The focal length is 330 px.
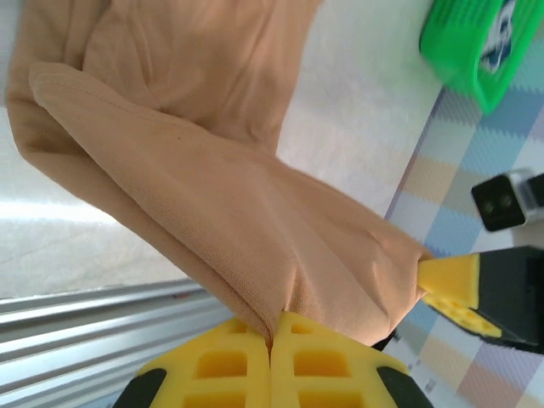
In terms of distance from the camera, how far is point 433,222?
2.355 feet

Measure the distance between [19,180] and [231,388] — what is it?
208 mm

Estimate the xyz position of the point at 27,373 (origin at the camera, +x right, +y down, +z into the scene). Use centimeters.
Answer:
(-18.3, 12.9, 25.2)

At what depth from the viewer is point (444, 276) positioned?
0.21m

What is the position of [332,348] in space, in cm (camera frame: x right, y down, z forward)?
(1.4, 3.0, 7.0)

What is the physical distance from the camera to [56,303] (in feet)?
0.81

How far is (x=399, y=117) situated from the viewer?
0.56 meters

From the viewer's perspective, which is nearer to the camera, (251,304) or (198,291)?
(251,304)

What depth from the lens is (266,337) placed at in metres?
0.07

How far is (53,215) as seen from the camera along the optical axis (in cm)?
22.2

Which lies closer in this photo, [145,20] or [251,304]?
[251,304]

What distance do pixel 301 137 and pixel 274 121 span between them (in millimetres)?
67

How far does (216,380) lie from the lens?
5.9 cm

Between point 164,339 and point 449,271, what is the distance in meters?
0.28

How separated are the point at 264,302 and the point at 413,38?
1.754 ft

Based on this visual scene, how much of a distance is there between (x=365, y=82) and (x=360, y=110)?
0.122 feet

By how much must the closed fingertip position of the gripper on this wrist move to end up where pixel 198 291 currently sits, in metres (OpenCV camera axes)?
(-0.075, 0.058, 0.270)

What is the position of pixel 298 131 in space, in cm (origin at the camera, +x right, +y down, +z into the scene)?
(3.6, -8.4, 37.8)

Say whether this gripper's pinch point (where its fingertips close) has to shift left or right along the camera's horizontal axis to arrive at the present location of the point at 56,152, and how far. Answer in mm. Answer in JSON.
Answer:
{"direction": "left", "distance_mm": 118}

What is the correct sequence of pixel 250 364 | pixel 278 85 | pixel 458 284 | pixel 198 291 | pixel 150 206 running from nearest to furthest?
pixel 250 364 < pixel 150 206 < pixel 458 284 < pixel 278 85 < pixel 198 291

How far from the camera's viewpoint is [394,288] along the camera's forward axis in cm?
19.9

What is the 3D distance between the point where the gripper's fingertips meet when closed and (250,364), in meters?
0.03

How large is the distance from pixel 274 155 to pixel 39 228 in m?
0.22

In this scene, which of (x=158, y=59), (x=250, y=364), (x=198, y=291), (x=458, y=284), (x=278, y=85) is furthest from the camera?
(x=198, y=291)

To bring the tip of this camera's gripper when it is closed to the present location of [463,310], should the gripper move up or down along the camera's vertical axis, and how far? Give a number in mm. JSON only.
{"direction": "down", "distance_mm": 31}

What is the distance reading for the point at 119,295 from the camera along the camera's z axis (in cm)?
28.8
